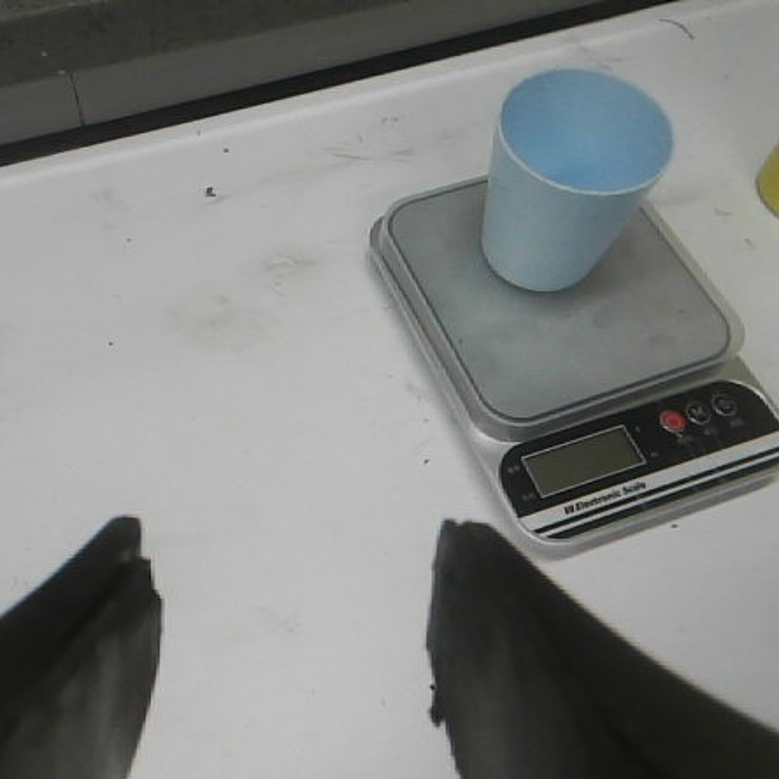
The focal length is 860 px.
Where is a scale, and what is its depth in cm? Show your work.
Pixel: (609, 407)
Edges: (452, 409), (704, 277)
Apparent span = √((704 - 452)² + (409 - 277)²) = 284 px
Physical span ≈ 14.7 cm
Distance = focal length × physical span / apparent span = 860 × 14.7 / 284 = 44.5 cm
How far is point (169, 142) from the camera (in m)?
0.526
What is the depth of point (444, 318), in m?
0.417
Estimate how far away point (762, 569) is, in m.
0.395
